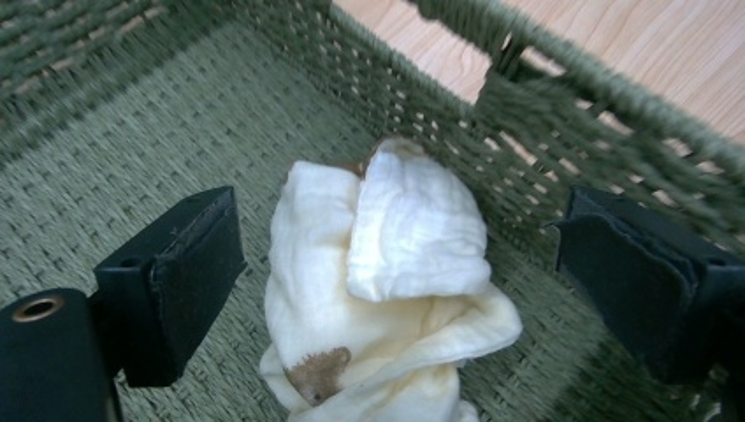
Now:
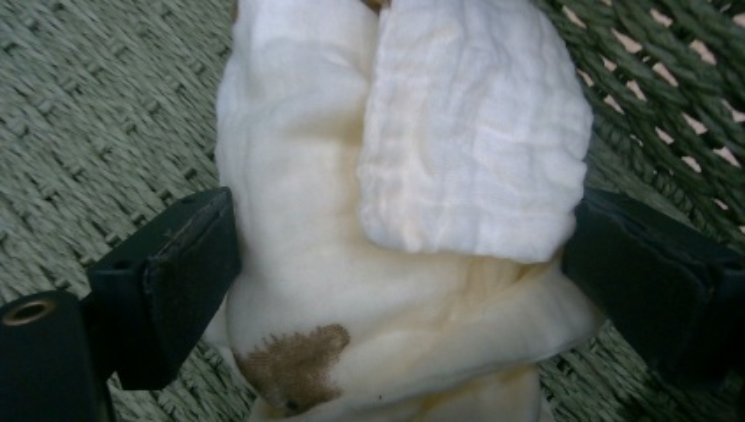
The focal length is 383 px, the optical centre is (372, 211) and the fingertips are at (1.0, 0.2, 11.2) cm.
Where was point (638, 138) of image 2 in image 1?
[530, 241]
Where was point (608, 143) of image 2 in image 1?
[513, 245]
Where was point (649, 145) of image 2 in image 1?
[534, 246]
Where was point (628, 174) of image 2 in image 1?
[527, 265]
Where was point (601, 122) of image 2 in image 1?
[507, 233]
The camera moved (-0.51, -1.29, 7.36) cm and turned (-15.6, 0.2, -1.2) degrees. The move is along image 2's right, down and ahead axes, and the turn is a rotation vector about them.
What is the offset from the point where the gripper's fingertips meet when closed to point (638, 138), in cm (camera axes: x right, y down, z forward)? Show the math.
Same point in image 1: (530, 241)
Lens distortion: small
Without the rotation = (530, 241) rotated by (15.6, -0.2, 1.2) degrees = (531, 139)
Shift in x = 531 − 638 = -107 px
Pixels from centre = 531 − 372 = 159 px
Depth = (focal length × move right − pixels from centre × move ahead) ÷ shift = (383 × (-0.51) − 159 × 7.36) ÷ (-107) = (-195.33 − 1170.24) ÷ (-107) = -1365.57 ÷ (-107) = 12.8 cm
Right of the camera = (x − centre x) × depth ÷ focal length = (638 − 372) × 12.8 ÷ 383 = 8.9 cm
Down from the camera = (y − centre y) × depth ÷ focal length = (138 − 211) × 12.8 ÷ 383 = -2.4 cm
Offset = (right, down, depth) − fingertips = (8.9, -2.4, 12.8) − (1.0, 0.2, 11.2) = (7.9, -2.6, 1.6) cm
Is that point where the fingertips would close? no
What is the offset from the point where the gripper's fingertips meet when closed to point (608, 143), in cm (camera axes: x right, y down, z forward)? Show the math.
Same point in image 1: (513, 245)
Lens distortion: small
Without the rotation = (513, 245) rotated by (15.6, -0.2, 1.2) degrees = (514, 143)
Shift in x = 514 − 608 = -94 px
Pixels from centre = 514 − 372 = 142 px
Depth = (focal length × move right − pixels from centre × move ahead) ÷ shift = (383 × (-0.51) − 142 × 7.36) ÷ (-94) = (-195.33 − 1045.12) ÷ (-94) = -1240.45 ÷ (-94) = 13.2 cm
Right of the camera = (x − centre x) × depth ÷ focal length = (608 − 372) × 13.2 ÷ 383 = 8.1 cm
Down from the camera = (y − centre y) × depth ÷ focal length = (143 − 211) × 13.2 ÷ 383 = -2.3 cm
Offset = (right, down, depth) − fingertips = (8.1, -2.3, 13.2) − (1.0, 0.2, 11.2) = (7.1, -2.5, 2.0) cm
Is that point where the fingertips would close? no
